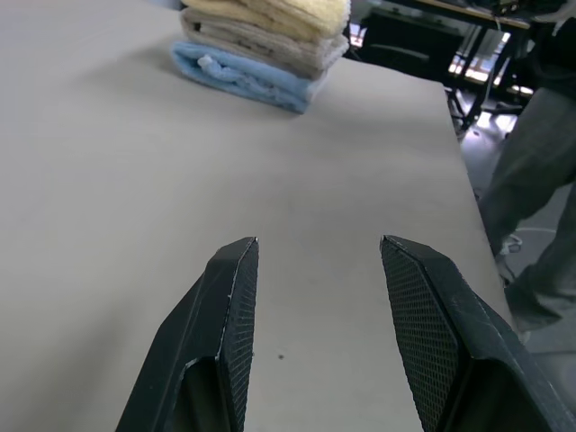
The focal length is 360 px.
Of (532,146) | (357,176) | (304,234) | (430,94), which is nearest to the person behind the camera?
(304,234)

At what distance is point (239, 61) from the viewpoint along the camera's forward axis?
0.37 m

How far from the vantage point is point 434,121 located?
448 mm

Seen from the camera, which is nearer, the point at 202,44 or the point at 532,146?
the point at 202,44

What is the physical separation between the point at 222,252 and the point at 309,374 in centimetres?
9.3

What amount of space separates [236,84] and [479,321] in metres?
0.38

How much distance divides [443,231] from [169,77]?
12.56 inches

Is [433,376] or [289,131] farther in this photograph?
[289,131]

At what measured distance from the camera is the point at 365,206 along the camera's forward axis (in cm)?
27.0

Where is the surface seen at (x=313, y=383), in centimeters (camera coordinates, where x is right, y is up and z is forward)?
(1.2, -7.0, 15.1)

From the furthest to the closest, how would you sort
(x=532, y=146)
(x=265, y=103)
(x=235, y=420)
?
(x=532, y=146) > (x=265, y=103) > (x=235, y=420)

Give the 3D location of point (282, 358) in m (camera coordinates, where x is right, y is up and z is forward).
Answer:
(-0.002, -0.062, 0.158)

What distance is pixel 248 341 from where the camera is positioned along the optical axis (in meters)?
0.08

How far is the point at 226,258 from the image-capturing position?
0.265 ft

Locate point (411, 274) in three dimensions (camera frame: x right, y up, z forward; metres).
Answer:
(0.028, -0.012, 0.080)

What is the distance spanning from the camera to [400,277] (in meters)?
0.09

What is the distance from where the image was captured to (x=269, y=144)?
1.042 feet

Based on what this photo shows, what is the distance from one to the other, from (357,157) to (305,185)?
0.08m

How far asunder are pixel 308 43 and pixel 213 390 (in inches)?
14.44

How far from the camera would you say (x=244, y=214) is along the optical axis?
9.28 inches

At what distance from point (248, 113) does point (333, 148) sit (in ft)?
0.31

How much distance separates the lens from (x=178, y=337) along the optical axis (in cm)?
6.4

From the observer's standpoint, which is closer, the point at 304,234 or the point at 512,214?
the point at 304,234
